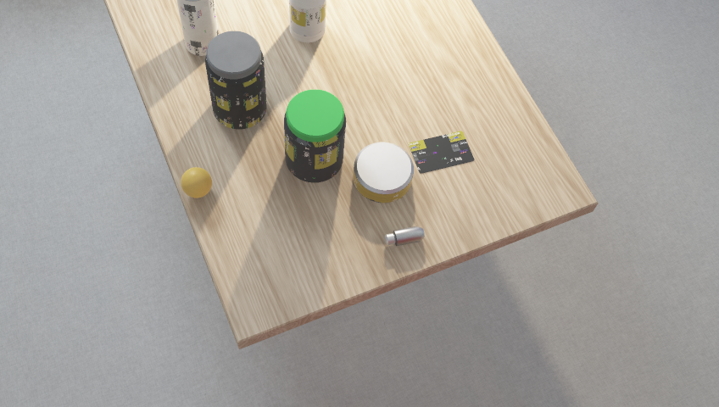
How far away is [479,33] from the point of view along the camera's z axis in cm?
139.4

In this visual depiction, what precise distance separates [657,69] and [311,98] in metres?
1.620

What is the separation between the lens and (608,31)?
2.540 m

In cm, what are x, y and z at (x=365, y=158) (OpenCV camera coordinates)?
(0.8, -6.3, 123.2)

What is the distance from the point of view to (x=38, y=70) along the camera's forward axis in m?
2.361

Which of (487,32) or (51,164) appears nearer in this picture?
(487,32)

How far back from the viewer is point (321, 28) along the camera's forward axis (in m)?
1.352

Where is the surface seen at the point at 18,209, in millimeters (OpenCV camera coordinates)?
(-847, 16, 2164)

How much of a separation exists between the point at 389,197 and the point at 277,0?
1.326 ft

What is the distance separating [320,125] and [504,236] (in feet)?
1.003

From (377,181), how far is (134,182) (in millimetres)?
1168

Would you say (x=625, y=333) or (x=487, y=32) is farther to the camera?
(x=625, y=333)

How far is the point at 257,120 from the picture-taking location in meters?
1.278

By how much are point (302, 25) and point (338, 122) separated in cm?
24.9

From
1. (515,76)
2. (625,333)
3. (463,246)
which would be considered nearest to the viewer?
(463,246)

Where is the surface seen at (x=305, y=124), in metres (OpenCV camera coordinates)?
(-0.071, -0.104, 1.149)

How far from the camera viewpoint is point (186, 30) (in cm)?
128.9

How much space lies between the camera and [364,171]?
1.222 meters

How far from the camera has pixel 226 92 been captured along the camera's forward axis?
3.928 ft

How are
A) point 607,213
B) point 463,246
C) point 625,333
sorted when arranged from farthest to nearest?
point 607,213, point 625,333, point 463,246

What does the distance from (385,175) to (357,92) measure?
6.77 inches

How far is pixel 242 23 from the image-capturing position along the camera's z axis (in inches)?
54.17

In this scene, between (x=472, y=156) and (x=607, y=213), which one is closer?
(x=472, y=156)
